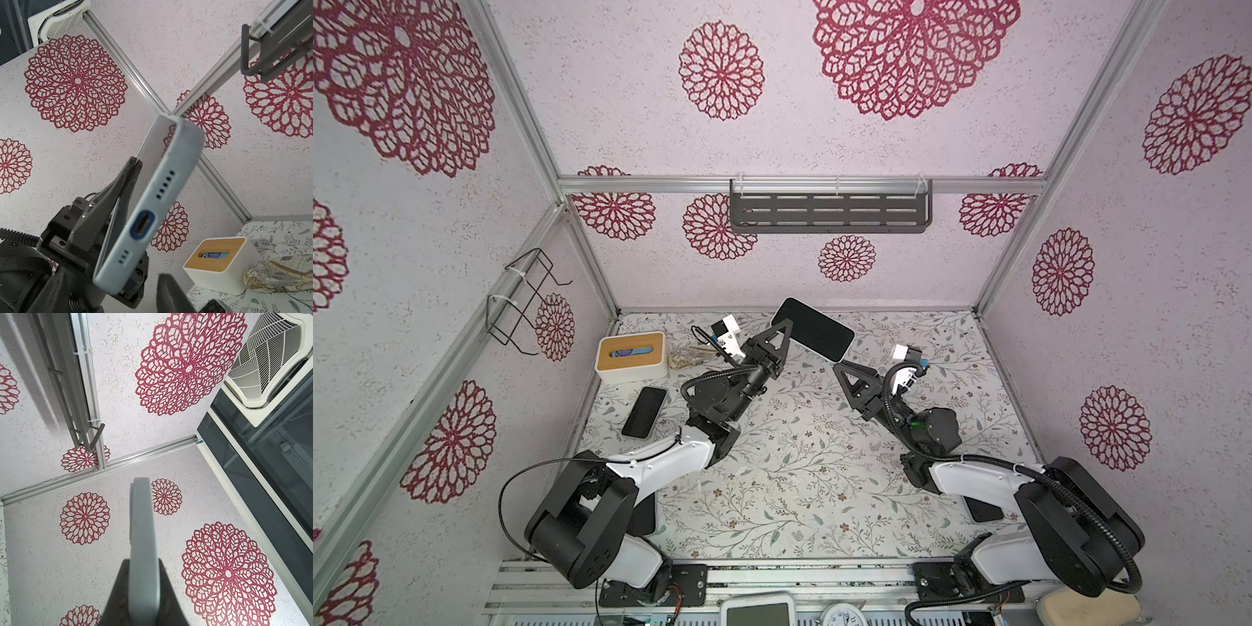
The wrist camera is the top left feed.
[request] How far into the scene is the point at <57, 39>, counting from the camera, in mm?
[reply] Approximately 824 mm
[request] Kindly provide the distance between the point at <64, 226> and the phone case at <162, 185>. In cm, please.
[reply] Approximately 15.7 cm
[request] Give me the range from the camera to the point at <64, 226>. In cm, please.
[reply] Approximately 20.1 cm
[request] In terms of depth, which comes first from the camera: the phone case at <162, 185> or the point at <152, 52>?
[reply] The phone case at <162, 185>
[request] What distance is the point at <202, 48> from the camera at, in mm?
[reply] Approximately 627 mm
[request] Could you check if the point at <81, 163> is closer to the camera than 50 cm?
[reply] Nope
